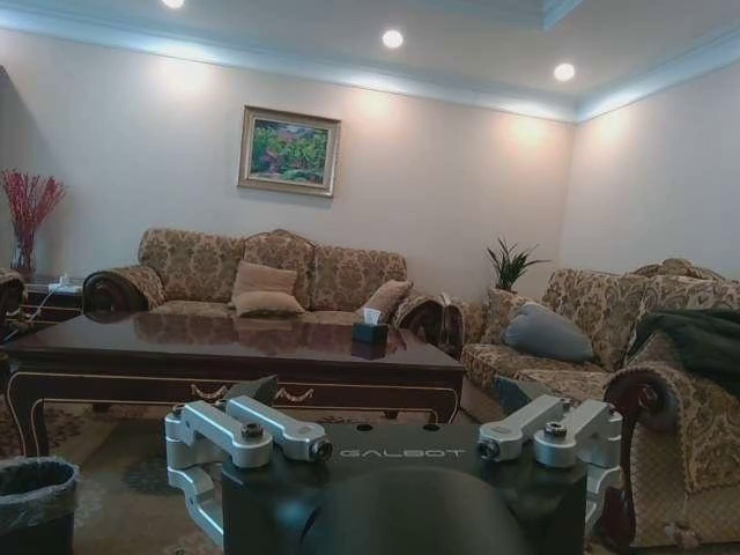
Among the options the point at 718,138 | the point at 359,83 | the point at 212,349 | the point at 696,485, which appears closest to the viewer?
the point at 696,485

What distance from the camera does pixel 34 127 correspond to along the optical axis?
3400mm

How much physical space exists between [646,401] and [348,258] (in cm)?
248.7

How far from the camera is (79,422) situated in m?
2.15

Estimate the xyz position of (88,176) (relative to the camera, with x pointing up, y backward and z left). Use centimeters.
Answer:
(81.3, -349.4, 213.9)

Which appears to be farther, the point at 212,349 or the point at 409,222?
the point at 409,222

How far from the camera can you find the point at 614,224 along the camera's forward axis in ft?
11.95

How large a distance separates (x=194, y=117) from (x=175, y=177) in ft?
1.66

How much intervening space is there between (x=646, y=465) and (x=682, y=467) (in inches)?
5.73

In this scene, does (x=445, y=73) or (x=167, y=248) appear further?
(x=445, y=73)

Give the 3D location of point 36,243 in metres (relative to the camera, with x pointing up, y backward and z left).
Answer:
(0.289, -3.451, 2.514)

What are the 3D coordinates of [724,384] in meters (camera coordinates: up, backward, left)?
(-0.317, -1.372, -1.102)

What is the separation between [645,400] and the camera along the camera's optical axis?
4.740 ft

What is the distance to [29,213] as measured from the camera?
332.5 cm

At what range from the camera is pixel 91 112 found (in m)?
3.47

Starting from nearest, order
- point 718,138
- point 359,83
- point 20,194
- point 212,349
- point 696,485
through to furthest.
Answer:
1. point 696,485
2. point 212,349
3. point 718,138
4. point 20,194
5. point 359,83

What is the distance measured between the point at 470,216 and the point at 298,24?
2.10m

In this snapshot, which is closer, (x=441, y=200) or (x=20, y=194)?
(x=20, y=194)

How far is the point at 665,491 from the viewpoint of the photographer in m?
1.48

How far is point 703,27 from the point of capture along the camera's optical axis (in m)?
2.82

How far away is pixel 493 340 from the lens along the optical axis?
2.70 m

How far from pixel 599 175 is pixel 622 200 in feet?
1.34

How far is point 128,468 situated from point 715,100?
3.86 meters
